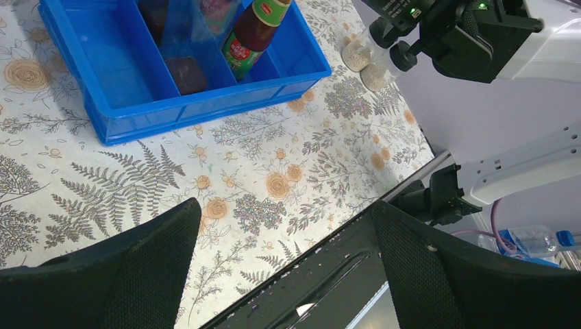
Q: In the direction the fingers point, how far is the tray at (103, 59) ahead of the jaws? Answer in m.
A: 0.257
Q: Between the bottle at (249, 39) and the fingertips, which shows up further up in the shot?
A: The bottle at (249, 39).
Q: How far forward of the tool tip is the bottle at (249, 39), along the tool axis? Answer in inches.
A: 11.5
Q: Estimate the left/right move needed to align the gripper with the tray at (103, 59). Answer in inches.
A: 9.2 to the left
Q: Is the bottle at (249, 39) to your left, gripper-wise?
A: Yes.
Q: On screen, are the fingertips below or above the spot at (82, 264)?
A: Above.
